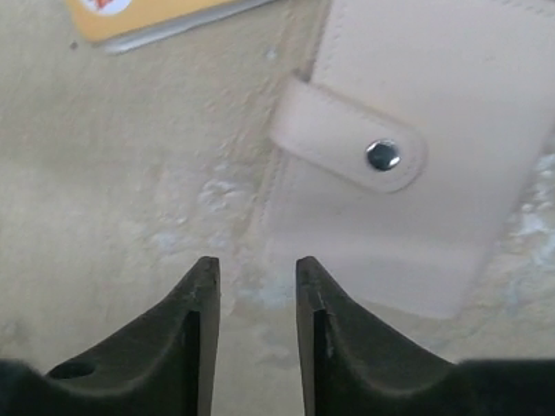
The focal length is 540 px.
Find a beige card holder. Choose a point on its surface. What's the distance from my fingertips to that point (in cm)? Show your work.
Where the fingertips would meet: at (258, 268), depth ≈ 15.0 cm
Beige card holder: at (413, 134), depth ≈ 16.4 cm
Ahead = object depth - fingertip depth = 16.4 - 15.0 = 1.4 cm
Right of the fingertips ≈ 4.7 cm
Down from the fingertips ≈ -3.9 cm
Total distance = sqrt(ahead^2 + right^2 + down^2) = sqrt(1.4^2 + 4.7^2 + (-3.9)^2) = 6.3 cm
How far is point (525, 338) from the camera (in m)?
0.203
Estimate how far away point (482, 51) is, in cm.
15.5
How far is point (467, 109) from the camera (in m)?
0.161
